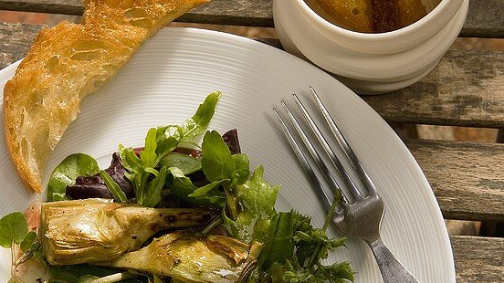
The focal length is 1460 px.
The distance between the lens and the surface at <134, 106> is 67.2 centimeters.
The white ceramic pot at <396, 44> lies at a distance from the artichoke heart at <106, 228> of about 14.8 centimeters.
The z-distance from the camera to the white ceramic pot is 63.0 centimeters.
